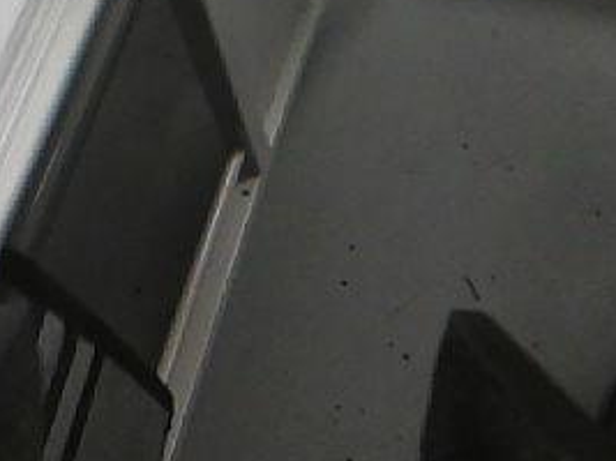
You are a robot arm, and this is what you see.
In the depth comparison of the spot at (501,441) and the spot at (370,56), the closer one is the spot at (501,441).
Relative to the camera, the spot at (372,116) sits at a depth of 46.2 in.
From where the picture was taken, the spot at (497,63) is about 46.6 in away.
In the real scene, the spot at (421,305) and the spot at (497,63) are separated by 10.6 in, point to point.
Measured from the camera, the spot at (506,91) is 46.2 in away.
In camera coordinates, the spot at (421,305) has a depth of 43.6 in.
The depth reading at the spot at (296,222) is 45.0 in.
